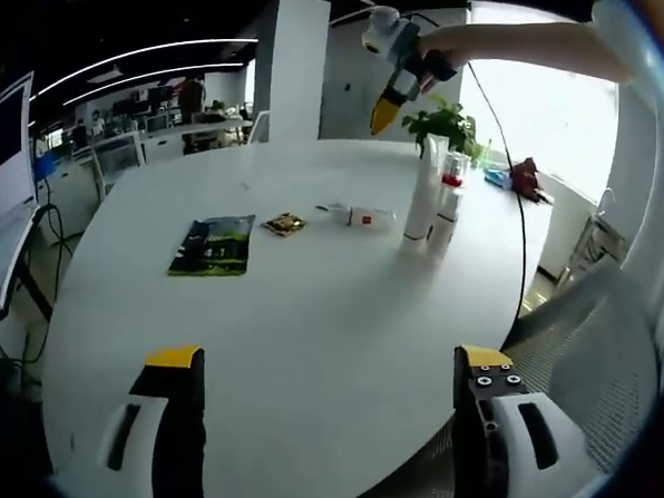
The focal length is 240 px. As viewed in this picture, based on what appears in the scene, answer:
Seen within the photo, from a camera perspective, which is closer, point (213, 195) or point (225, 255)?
point (225, 255)

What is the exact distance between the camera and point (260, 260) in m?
0.320

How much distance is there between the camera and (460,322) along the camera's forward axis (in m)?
0.252

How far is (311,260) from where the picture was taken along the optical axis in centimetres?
33.0

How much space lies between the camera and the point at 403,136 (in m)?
2.594

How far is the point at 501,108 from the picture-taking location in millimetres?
1571

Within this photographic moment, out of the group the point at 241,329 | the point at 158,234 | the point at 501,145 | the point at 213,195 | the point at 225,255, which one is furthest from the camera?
the point at 501,145

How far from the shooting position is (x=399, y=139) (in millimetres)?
2654

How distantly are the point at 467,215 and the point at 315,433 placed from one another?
58.3 centimetres

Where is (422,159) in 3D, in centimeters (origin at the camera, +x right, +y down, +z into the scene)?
(11.9, -11.6, 27.7)

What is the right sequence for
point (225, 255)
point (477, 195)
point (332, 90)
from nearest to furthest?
point (225, 255)
point (477, 195)
point (332, 90)

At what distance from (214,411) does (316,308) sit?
6.21 inches

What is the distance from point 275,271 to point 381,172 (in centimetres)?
58.3

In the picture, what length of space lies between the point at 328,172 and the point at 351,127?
2942mm

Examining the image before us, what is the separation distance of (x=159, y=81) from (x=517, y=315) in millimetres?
6292

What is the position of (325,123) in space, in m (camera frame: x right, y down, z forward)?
(-0.096, -2.073, 3.499)

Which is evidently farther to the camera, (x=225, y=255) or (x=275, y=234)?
(x=275, y=234)

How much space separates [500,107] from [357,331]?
259.8 centimetres

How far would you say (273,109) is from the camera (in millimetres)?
2423

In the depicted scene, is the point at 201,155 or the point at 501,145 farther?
the point at 501,145

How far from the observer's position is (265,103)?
7.913 ft

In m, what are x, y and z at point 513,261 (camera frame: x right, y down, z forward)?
(0.370, 0.027, 0.377)

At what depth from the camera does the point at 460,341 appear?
0.747ft
